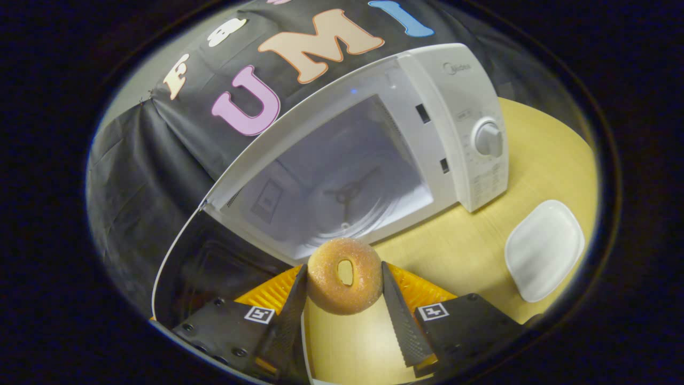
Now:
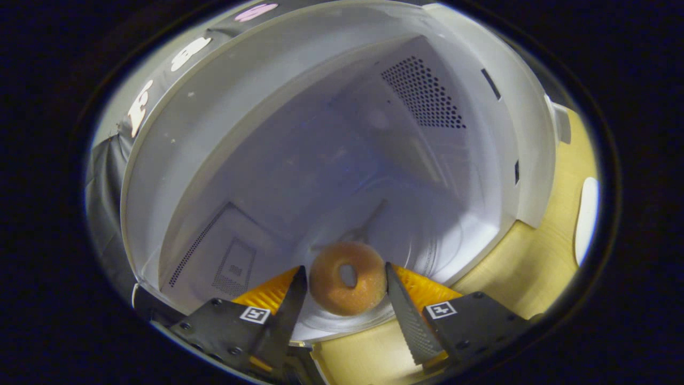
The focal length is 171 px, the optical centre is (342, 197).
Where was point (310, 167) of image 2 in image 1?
[332, 137]
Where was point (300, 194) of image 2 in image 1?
[322, 155]
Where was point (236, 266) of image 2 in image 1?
[268, 199]
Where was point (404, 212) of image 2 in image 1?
[386, 177]
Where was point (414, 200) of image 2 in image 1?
[395, 171]
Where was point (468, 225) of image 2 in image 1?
[417, 193]
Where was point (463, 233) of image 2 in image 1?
[412, 196]
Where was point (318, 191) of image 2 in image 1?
[335, 154]
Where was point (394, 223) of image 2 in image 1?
[378, 183]
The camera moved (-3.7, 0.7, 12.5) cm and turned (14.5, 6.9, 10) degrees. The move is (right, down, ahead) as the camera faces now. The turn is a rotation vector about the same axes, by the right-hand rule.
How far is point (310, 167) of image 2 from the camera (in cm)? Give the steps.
Same point in image 1: (332, 137)
Lens distortion: too large to triangulate
Depth ≈ 27.8 cm
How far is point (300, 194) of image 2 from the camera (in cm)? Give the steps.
Same point in image 1: (322, 155)
Lens distortion: too large to triangulate
Depth ≈ 28.2 cm
